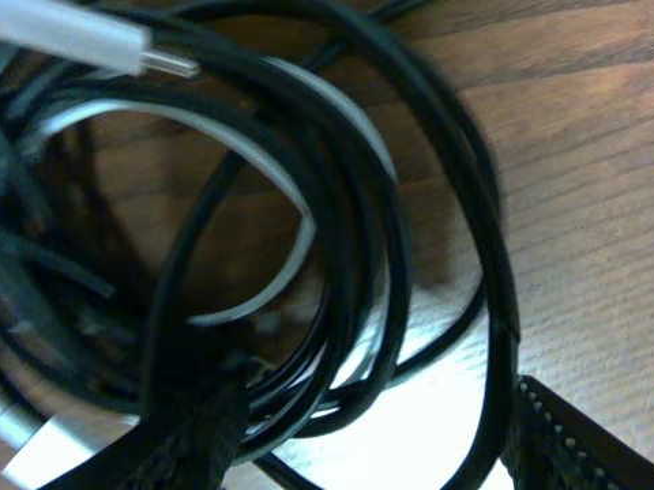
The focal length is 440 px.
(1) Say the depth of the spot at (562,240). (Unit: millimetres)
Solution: Roughly 116 mm.
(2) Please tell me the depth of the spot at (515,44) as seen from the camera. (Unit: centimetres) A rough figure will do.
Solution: Depth: 11 cm.
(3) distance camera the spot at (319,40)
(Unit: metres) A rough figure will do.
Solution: Maybe 0.11 m.
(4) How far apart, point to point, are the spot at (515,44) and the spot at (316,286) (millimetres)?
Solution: 81 mm or so.
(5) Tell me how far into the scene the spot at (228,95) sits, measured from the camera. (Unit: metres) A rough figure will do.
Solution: 0.11 m, roughly.
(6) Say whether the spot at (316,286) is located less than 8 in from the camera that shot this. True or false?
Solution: true
